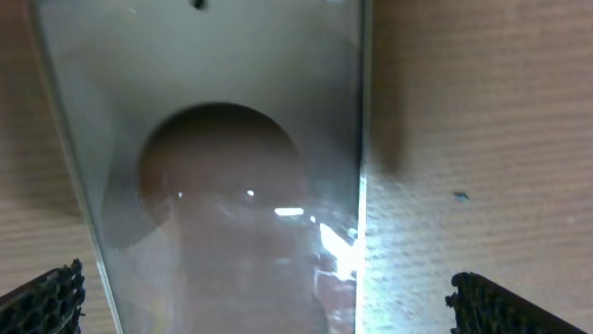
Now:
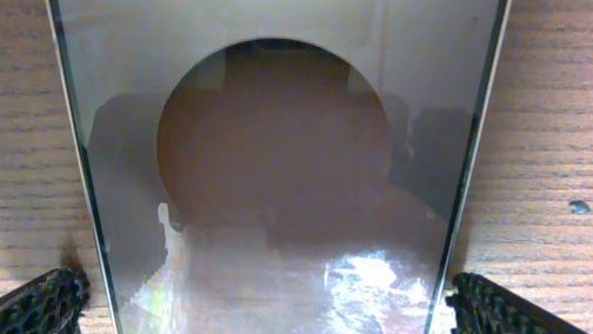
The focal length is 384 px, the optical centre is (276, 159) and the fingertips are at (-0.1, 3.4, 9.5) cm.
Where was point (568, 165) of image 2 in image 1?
[446, 167]
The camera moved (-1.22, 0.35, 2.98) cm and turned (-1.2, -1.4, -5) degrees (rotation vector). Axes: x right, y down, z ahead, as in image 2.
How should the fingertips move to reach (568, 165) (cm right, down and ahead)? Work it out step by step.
Same point in image 1: (446, 167)
Lens distortion: small
With the camera's turn undone = (446, 167) rotated by (1.2, 1.4, 5) degrees = (456, 174)
Disparity in x = 456 - 568 = -112 px
Pixels from centre = 456 - 276 = 180 px
Depth = (focal length × move right - pixels from centre × move ahead) / disparity = (384 × (-1.22) - 180 × 2.98) / (-112) = (-468.48 - 536.4) / (-112) = -1004.88 / (-112) = 9.0 cm
Right of the camera = (x - centre x) × depth / focal length = (568 - 276) × 9.0 / 384 = 6.8 cm
Down from the camera = (y - centre y) × depth / focal length = (165 - 159) × 9.0 / 384 = 0.1 cm
From the fingertips = (right, down, depth) - fingertips = (6.8, 0.1, 9.0) - (-0.1, 3.4, 9.5) = (6.9, -3.3, -0.5) cm
Between the fingers? no
